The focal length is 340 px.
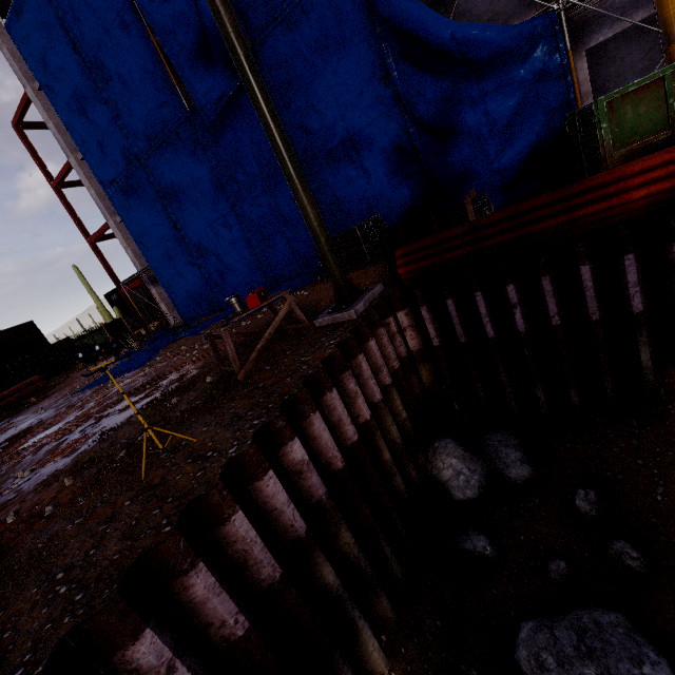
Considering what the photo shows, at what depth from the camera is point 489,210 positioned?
32.2 ft

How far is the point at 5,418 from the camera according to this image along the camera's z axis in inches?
614

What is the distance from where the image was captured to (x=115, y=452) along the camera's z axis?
16.5ft

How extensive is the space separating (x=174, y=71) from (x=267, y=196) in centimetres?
963

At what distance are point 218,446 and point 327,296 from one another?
6060 mm

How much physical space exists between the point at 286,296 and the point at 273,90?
31.8 feet

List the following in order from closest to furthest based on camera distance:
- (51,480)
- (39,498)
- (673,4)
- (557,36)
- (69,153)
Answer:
(39,498) < (51,480) < (673,4) < (557,36) < (69,153)

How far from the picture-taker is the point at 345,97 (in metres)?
10.8

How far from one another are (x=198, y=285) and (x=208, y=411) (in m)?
14.8

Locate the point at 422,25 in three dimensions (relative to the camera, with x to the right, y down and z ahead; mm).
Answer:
(2191, -8044, 8711)

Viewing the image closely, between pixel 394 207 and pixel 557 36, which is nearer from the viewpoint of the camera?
pixel 557 36

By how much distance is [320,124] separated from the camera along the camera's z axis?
1154 centimetres

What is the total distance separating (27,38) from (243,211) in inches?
518

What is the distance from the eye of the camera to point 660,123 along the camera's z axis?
6.13 meters

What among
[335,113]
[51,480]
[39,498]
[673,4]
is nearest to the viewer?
[39,498]

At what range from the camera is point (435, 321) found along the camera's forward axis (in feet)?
21.1

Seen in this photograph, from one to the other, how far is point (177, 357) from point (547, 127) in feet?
41.0

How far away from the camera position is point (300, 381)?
4684 mm

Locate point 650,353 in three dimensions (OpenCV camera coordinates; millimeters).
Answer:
(4694, 245, 5066)

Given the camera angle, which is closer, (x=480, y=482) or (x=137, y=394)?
(x=480, y=482)

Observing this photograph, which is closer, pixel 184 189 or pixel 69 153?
pixel 184 189

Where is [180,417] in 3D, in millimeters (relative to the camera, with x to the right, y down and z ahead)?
(-2456, 1249, 5293)

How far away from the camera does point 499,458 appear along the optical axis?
19.8 ft
